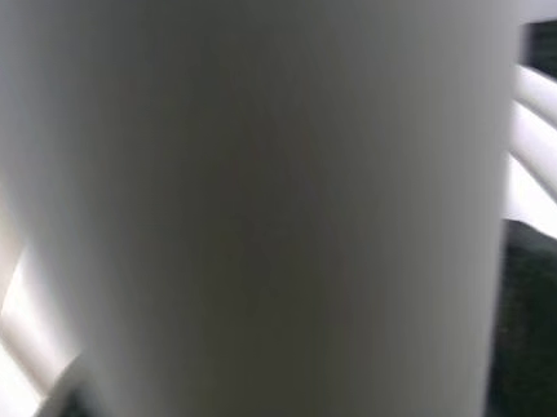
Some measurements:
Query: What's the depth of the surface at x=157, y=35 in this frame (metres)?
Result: 0.037 m or so.
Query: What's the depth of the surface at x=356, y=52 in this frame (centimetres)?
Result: It's 3.8 cm away.
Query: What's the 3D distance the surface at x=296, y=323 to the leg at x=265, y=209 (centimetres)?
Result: approx 1.1 cm
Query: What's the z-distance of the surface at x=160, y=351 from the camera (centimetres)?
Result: Its depth is about 5.7 cm.
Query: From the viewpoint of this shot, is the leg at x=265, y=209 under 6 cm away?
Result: Yes
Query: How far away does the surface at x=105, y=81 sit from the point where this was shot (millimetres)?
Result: The surface at x=105, y=81 sits about 40 mm away.
